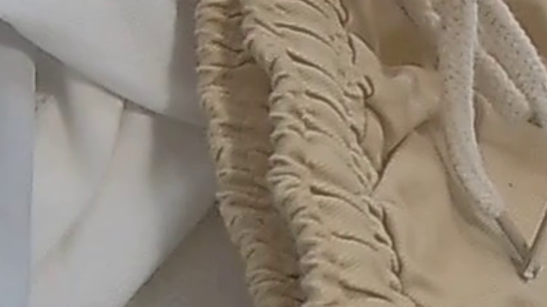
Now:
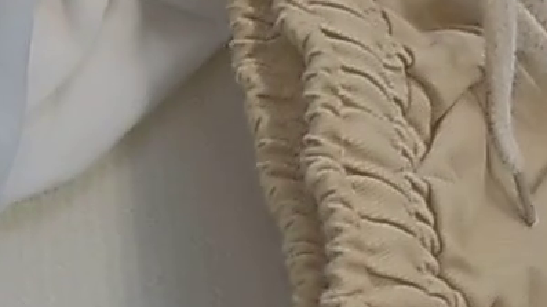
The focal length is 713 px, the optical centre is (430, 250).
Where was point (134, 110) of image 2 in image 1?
[152, 253]
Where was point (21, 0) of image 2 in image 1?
[18, 134]
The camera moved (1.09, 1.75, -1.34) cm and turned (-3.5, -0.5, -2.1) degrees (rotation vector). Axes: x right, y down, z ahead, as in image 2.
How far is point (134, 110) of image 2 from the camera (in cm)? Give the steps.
Match in image 1: (152, 253)
Lens distortion: too large to triangulate
Depth ≈ 12.5 cm
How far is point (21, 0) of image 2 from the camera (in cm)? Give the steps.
Match in image 1: (18, 134)
Lens distortion: too large to triangulate
Depth ≈ 10.8 cm
